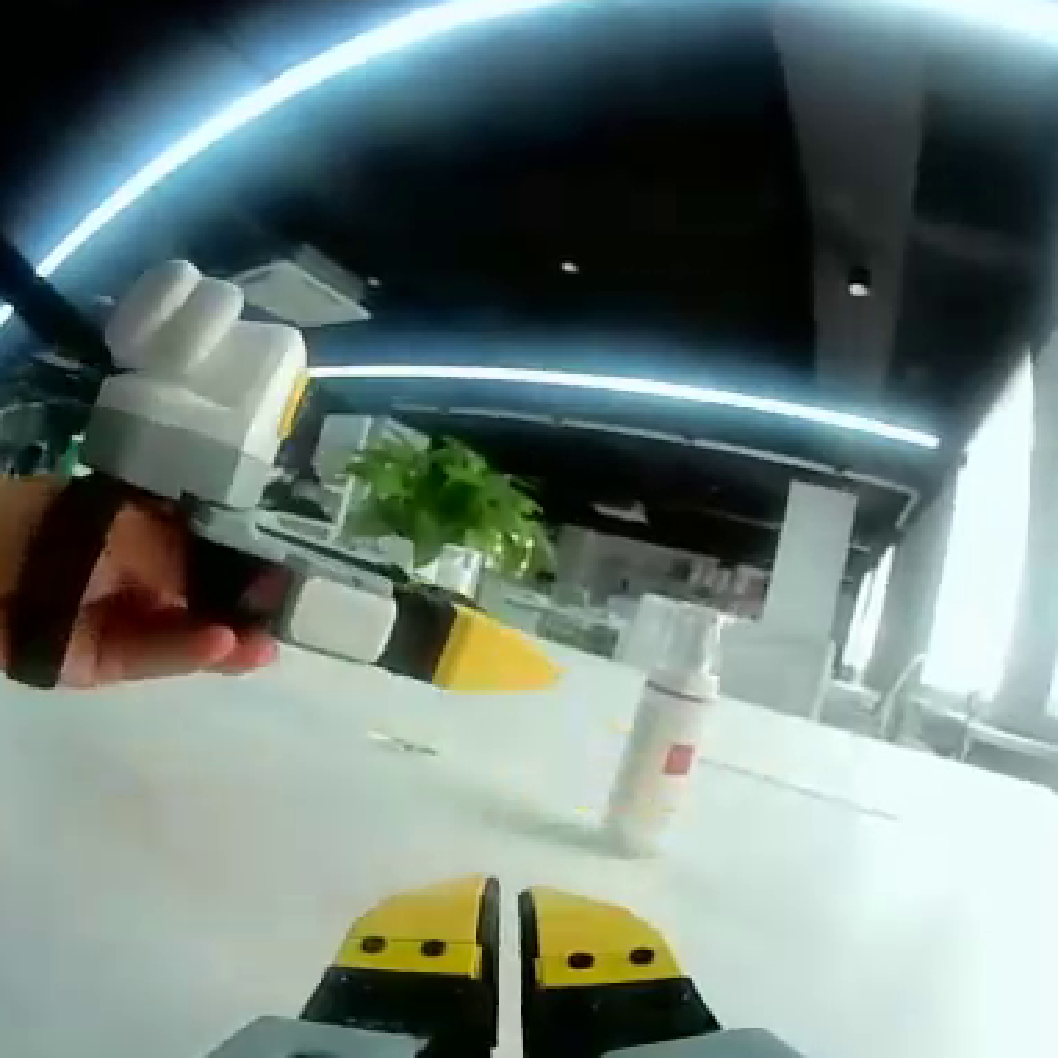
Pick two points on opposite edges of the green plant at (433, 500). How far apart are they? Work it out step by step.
Real size ≈ 28.8 cm
Edge pixels: (367, 495), (538, 509)
Size in the image = √((538 − 367)² + (509 − 495)²) = 172 px
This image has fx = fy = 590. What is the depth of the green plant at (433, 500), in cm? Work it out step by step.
Distance = focal length × real size ÷ size in the image = 590 × 28.8 ÷ 172 = 98.8 cm
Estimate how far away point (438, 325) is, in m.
3.824
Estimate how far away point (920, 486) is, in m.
3.973
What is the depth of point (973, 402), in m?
2.772
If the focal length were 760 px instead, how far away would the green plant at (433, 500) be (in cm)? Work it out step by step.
Distance = focal length × real size ÷ size in the image = 760 × 28.8 ÷ 172 = 127.3 cm
